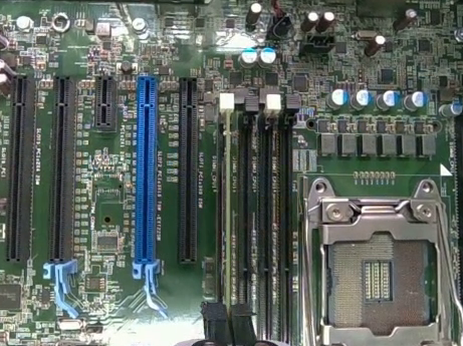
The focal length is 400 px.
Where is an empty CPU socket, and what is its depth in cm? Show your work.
Location: (380, 276)
Edges: (321, 277), (451, 280)
Apparent size = √((451 − 321)² + (280 − 277)²) = 130 px
True size ≈ 6.8 cm
Depth = focal length × true size ÷ apparent size = 400 × 6.8 ÷ 130 = 20.9 cm
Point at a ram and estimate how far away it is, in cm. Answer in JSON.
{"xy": [227, 215], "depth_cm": 19.4}
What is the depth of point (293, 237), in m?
0.198
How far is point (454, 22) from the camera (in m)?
0.211
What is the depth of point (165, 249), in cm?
19.6
